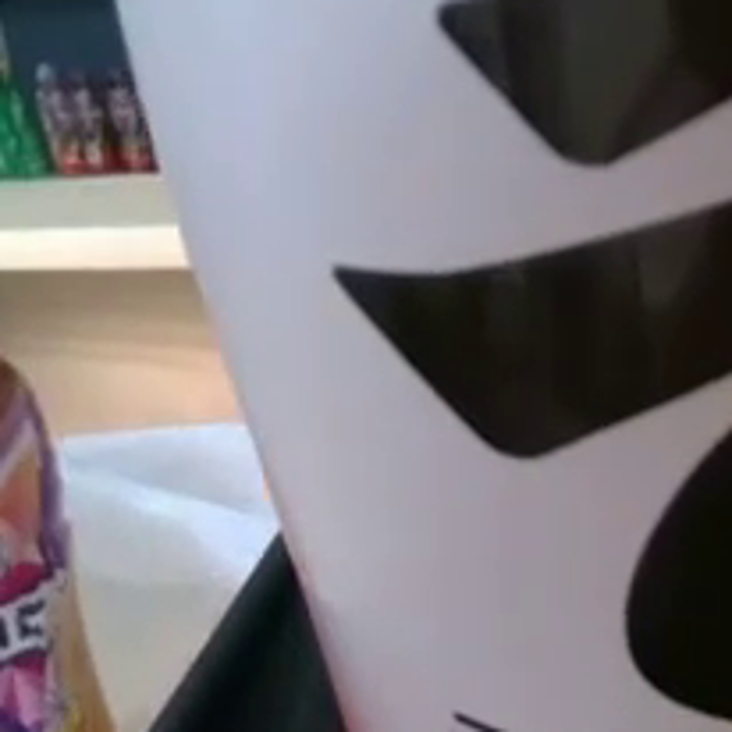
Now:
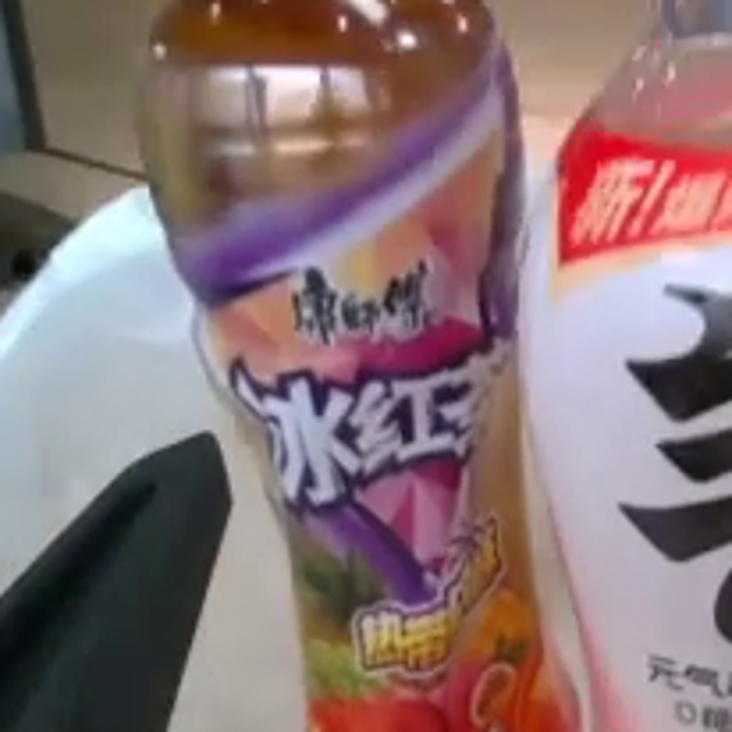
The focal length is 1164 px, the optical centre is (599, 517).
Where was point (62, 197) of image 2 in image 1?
out of view
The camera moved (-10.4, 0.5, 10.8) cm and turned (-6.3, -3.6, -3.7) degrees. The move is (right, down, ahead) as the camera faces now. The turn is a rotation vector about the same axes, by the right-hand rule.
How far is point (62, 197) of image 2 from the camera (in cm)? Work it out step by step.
Same point in image 1: out of view, so can't triangulate
Depth by eye ≈ 59.6 cm
